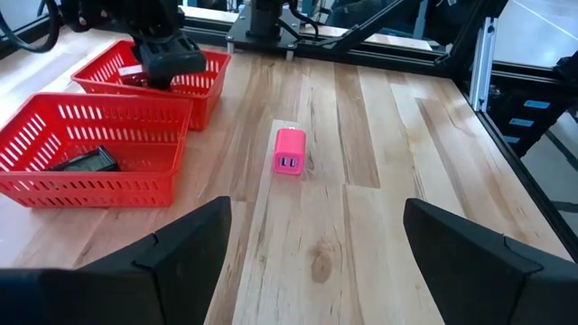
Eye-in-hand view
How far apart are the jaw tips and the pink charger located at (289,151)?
I'd put it at 20.0 cm.

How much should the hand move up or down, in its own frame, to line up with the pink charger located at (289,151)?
It's 3.6 cm down in the gripper's frame.

